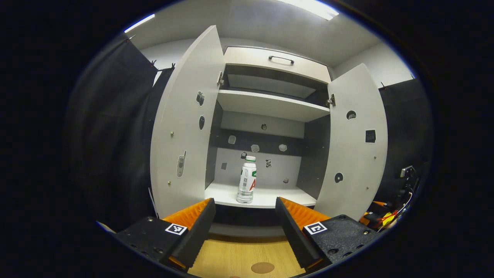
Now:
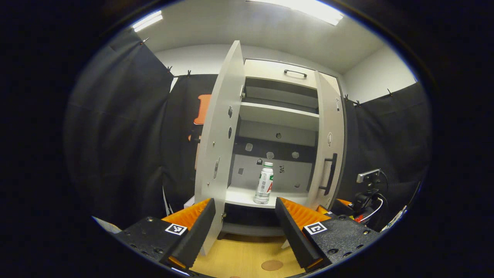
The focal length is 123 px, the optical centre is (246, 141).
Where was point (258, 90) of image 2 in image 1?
[242, 79]
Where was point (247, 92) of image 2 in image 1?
[229, 80]
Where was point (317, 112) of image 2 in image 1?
[308, 101]
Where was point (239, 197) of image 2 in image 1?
[221, 195]
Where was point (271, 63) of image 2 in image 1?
[256, 49]
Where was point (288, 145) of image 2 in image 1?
[274, 137]
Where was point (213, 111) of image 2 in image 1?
[169, 94]
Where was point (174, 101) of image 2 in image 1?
[156, 95]
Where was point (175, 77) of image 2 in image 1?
[159, 71]
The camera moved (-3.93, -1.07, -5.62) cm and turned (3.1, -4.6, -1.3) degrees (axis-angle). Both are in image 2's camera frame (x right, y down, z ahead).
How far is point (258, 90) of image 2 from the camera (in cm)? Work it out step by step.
Match in image 1: (242, 79)
Lens distortion: too large to triangulate
Depth: about 63.1 cm
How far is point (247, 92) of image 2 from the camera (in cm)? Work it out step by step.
Match in image 1: (229, 80)
Lens distortion: too large to triangulate
Depth: about 67.2 cm
